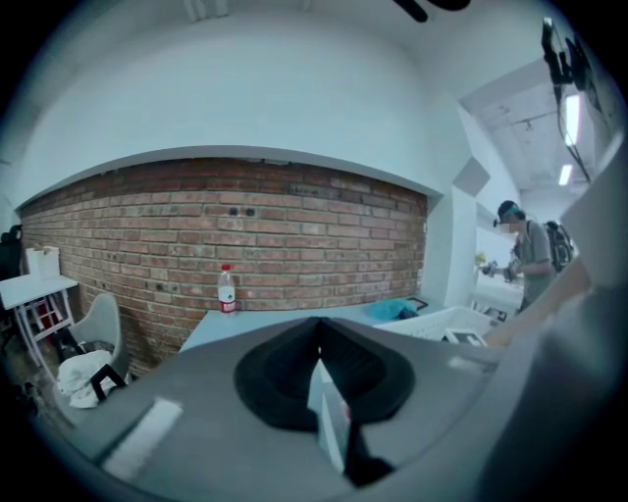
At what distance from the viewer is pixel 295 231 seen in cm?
65.1

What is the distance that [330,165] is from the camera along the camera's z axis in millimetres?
594

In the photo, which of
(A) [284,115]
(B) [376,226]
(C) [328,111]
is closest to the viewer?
(A) [284,115]

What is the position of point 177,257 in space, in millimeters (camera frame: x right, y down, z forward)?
(-615, 50, 517)

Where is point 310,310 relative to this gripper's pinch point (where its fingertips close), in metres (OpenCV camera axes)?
(-0.032, 0.259, 0.577)

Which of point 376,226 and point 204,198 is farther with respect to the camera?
point 376,226

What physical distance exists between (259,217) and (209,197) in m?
0.241

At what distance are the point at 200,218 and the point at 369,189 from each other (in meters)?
0.822

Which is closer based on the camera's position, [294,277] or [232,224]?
[232,224]

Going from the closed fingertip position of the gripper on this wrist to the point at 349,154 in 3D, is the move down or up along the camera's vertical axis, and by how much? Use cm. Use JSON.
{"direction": "up", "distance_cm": 43.2}

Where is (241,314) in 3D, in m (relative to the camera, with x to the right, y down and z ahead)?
(-0.327, 0.303, 0.585)

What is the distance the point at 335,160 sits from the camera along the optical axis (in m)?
0.549

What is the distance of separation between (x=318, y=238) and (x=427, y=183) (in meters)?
0.688

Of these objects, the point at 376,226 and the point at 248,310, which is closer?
the point at 248,310

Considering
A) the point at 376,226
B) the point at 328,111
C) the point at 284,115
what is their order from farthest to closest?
the point at 376,226, the point at 328,111, the point at 284,115

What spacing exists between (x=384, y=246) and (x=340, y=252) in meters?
0.272

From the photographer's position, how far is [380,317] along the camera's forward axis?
1.995 ft

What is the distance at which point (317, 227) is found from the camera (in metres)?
0.675

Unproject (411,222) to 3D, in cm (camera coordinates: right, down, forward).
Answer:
(60.1, -15.2, 82.8)

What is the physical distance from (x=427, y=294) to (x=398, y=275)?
0.291 metres

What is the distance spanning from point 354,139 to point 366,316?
0.799 m

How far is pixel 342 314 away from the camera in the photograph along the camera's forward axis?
2.162ft

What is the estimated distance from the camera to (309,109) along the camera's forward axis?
0.485m

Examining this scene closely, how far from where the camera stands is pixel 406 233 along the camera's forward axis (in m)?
0.822

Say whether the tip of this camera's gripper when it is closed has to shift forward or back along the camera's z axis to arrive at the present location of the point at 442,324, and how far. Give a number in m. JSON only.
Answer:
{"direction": "forward", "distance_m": 0.142}

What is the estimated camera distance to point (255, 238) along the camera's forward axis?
60.7 centimetres

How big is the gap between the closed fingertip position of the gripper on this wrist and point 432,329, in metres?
0.308
